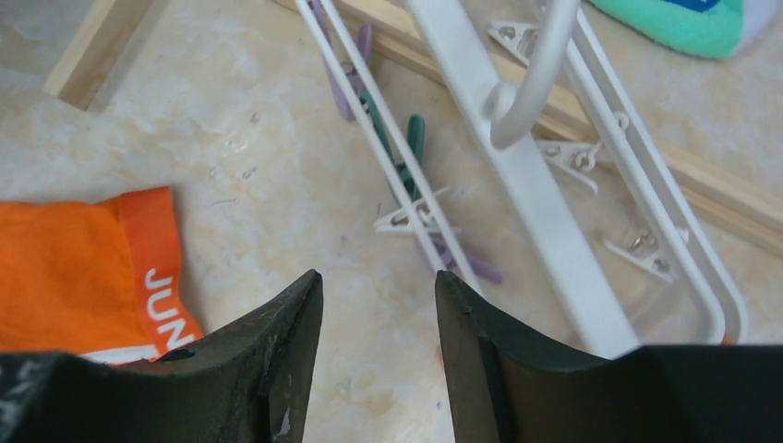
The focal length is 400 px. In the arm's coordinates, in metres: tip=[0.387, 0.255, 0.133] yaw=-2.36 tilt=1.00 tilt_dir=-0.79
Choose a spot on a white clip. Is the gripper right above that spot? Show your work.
White clip: at (392, 223)
Where the gripper would land: (383, 277)
Offset right in the picture ≈ 0.006 m
Offset up in the picture ≈ 0.035 m
Picture right, in the arm's axes = (cos(yaw), sin(yaw)) = (cos(-2.36), sin(-2.36)) = (-0.710, -0.704)
Picture up, in the arm's axes = (-sin(yaw), cos(yaw)) = (0.704, -0.710)
Move = offset right × picture right + offset up × picture up = 0.006 × (-0.710, -0.704) + 0.035 × (0.704, -0.710) = (0.020, -0.029) m
Target = tip + move = (0.387, 0.255) + (0.020, -0.029) = (0.407, 0.226) m
Distance to move = √(0.020² + (-0.029)²) = 0.035 m
Lined up (within 0.02 m)? 0.035 ≥ 0.02, so no
